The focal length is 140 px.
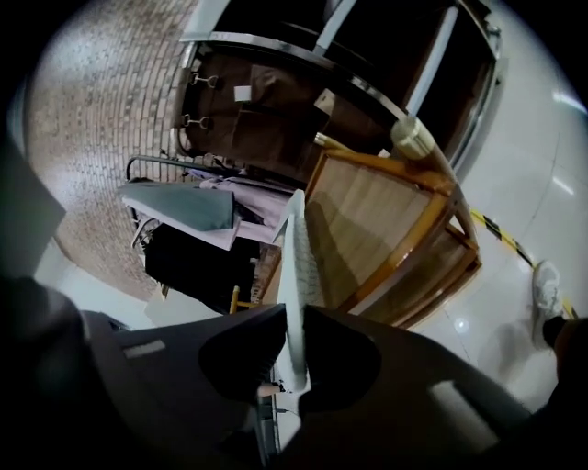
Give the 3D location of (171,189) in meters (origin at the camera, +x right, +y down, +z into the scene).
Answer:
(-0.372, -0.132, 0.325)

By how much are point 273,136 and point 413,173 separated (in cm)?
31.4

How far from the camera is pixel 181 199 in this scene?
0.336 m

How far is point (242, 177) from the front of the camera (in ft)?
1.684

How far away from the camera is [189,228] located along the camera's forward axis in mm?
380

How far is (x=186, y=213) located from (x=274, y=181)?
1.085 feet

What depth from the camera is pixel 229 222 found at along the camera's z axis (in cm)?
38.2

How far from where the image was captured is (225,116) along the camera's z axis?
0.256 metres

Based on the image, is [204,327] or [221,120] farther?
[221,120]

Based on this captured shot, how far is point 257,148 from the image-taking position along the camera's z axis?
319 mm

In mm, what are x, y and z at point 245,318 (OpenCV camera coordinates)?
(-26, 45, 63)

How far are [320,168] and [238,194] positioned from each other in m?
0.298

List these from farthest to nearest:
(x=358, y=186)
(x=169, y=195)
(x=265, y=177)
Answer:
(x=265, y=177) → (x=169, y=195) → (x=358, y=186)

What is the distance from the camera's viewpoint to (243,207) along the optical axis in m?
0.502

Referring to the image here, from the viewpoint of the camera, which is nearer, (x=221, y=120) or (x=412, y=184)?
(x=412, y=184)

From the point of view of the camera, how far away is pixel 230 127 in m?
0.279

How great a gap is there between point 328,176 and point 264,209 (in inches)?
10.99

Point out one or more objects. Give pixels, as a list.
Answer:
- thin white sole (296, 266)
